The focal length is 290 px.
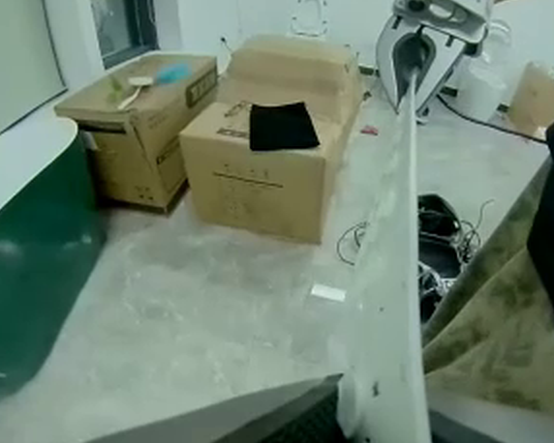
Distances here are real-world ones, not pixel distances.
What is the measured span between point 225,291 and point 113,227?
72.6cm

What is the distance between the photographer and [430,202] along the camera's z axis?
144.8 centimetres

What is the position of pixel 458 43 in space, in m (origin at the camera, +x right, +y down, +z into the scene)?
(0.187, -0.201, 0.250)

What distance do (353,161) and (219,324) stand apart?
131.8 centimetres

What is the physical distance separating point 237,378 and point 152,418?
1.021 feet

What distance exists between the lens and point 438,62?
10.32 inches

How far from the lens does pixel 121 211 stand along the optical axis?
1.55 meters

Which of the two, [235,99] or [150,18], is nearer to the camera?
[235,99]

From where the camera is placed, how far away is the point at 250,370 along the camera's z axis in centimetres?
95.7

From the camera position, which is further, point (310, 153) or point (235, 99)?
point (235, 99)

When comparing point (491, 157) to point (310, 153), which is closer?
point (310, 153)

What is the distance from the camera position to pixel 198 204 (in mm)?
1385

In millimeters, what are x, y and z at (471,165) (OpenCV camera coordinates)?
(1544, -473, 1990)

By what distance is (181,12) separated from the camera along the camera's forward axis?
6.916 feet

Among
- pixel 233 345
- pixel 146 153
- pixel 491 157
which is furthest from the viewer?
pixel 491 157

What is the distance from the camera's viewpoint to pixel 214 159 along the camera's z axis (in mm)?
1182

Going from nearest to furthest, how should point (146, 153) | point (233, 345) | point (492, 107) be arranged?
point (233, 345)
point (146, 153)
point (492, 107)

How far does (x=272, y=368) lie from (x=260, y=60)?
1327 mm

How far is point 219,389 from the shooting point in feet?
2.99

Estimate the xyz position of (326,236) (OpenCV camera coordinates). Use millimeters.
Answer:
(236, 76, 1403)

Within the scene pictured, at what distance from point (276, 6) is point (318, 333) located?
3505 mm

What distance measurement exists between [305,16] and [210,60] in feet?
7.05

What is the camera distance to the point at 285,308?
1.13 metres
